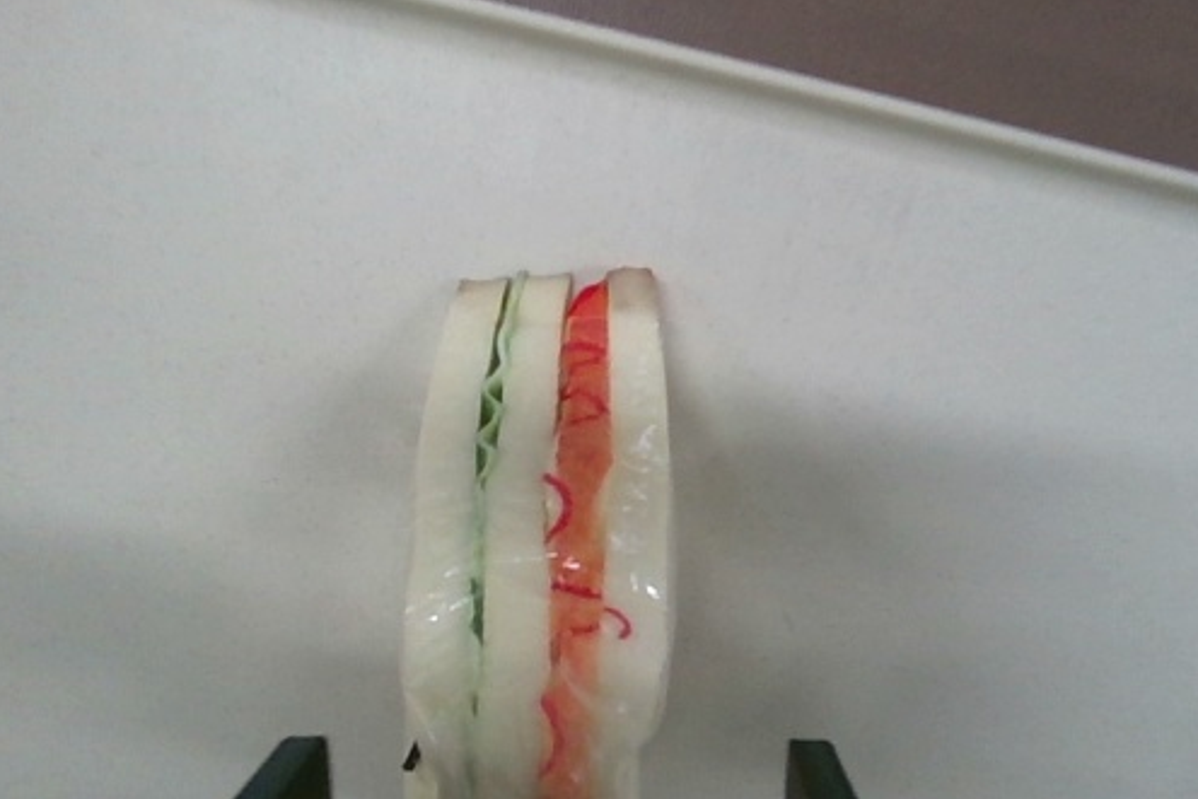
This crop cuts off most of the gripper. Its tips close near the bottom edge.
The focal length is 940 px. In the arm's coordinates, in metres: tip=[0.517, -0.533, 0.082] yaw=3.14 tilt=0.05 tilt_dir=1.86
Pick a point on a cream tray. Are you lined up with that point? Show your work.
Cream tray: pixel (148, 356)
Spot straight below the gripper: (565, 766)
Gap right in the image: about -0.101 m
Gap up in the image: about 0.065 m
Image right, in the arm's axes = (cos(yaw), sin(yaw)) = (cos(3.14), sin(3.14)) = (-1.000, 0.002)
Image up, in the arm's axes = (-sin(yaw), cos(yaw)) = (-0.002, -1.000)
Move = gap right * image right + gap up * image up = -0.101 * (-1.000, 0.002) + 0.065 * (-0.002, -1.000) = (0.101, -0.065) m
Goal = tip + move = (0.517, -0.533) + (0.101, -0.065) = (0.618, -0.598) m
Distance to move = sqrt(0.101^2 + (-0.065)^2) = 0.120 m
Lined up (within 0.02 m)? 0.120 >= 0.02, so no
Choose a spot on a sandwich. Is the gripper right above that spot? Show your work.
Sandwich: pixel (544, 648)
Spot straight below the gripper: (565, 766)
Gap right in the image: about -0.003 m
Gap up in the image: about 0.022 m
Image right, in the arm's axes = (cos(yaw), sin(yaw)) = (cos(3.14), sin(3.14)) = (-1.000, 0.002)
Image up, in the arm's axes = (-sin(yaw), cos(yaw)) = (-0.002, -1.000)
Move = gap right * image right + gap up * image up = -0.003 * (-1.000, 0.002) + 0.022 * (-0.002, -1.000) = (0.003, -0.022) m
Goal = tip + move = (0.517, -0.533) + (0.003, -0.022) = (0.520, -0.555) m
Distance to move = sqrt(0.003^2 + (-0.022)^2) = 0.022 m
Lined up (within 0.02 m)? 0.022 >= 0.02, so no
